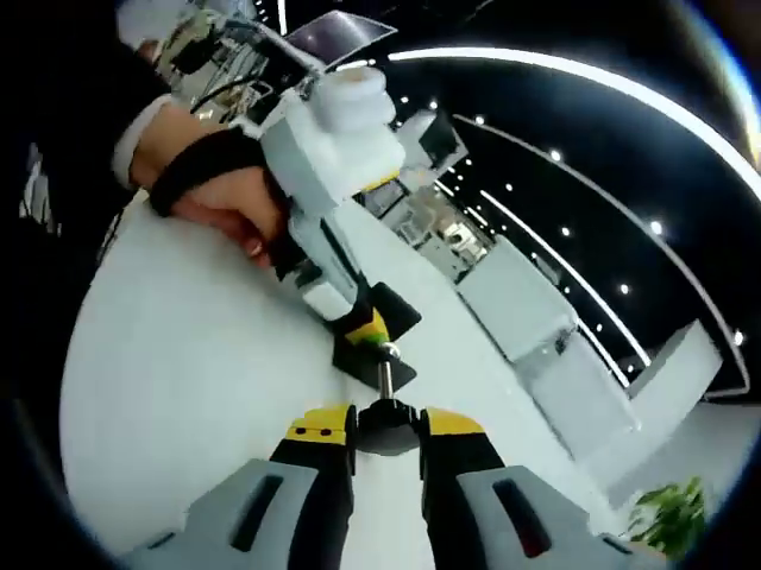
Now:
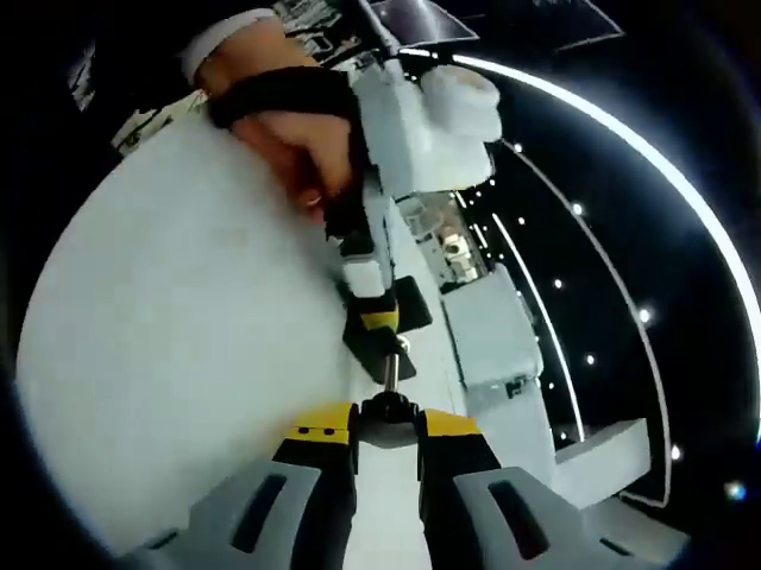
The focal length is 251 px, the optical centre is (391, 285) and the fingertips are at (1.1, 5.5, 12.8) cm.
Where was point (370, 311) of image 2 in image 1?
[352, 329]
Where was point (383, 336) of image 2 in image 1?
[367, 348]
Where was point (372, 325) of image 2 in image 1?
[356, 341]
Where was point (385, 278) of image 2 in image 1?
[348, 294]
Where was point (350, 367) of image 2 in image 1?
[345, 385]
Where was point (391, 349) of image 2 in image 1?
[380, 358]
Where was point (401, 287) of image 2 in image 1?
[376, 296]
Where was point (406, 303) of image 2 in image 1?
[387, 309]
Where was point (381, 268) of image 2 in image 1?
[337, 287]
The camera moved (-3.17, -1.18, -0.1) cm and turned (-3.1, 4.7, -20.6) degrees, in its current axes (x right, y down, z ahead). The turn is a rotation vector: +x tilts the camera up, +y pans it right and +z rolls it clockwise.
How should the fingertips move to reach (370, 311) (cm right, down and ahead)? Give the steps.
In image 1: (352, 329)
Lens distortion: small
Without the rotation = (352, 329) rotated by (3.1, -4.7, 20.6) degrees = (321, 296)
Parallax in x = 321 − 370 = -49 px
Pixels from centre = 321 − 391 = -70 px
Depth = (focal length × move right − pixels from centre × move ahead) / parallax = (251 × (-3.17) − (-70) × (-0.1)) / (-49) = (-795.67 − 7) / (-49) = -802.67 / (-49) = 16.4 cm
Right of the camera = (x − centre x) × depth / focal length = (370 − 391) × 16.4 / 251 = -1.4 cm
Down from the camera = (y − centre y) × depth / focal length = (311 − 285) × 16.4 / 251 = 1.7 cm
From the fingertips = (right, down, depth) − fingertips = (-1.4, 1.7, 16.4) − (1.1, 5.5, 12.8) = (-2.5, -3.8, 3.6) cm
Between the fingers? no
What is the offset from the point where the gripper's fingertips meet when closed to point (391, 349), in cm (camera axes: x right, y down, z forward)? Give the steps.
In image 1: (380, 358)
Lens distortion: small
Without the rotation = (380, 358) rotated by (3.1, -4.7, 20.6) degrees = (337, 332)
Parallax in x = 337 − 391 = -54 px
Pixels from centre = 337 − 391 = -54 px
Depth = (focal length × move right − pixels from centre × move ahead) / parallax = (251 × (-3.17) − (-54) × (-0.1)) / (-54) = (-795.67 − 5.4) / (-54) = -801.07 / (-54) = 14.8 cm
Right of the camera = (x − centre x) × depth / focal length = (391 − 391) × 14.8 / 251 = 0.0 cm
Down from the camera = (y − centre y) × depth / focal length = (349 − 285) × 14.8 / 251 = 3.8 cm
From the fingertips = (right, down, depth) − fingertips = (0.0, 3.8, 14.8) − (1.1, 5.5, 12.8) = (-1.1, -1.7, 2.0) cm
Between the fingers? no
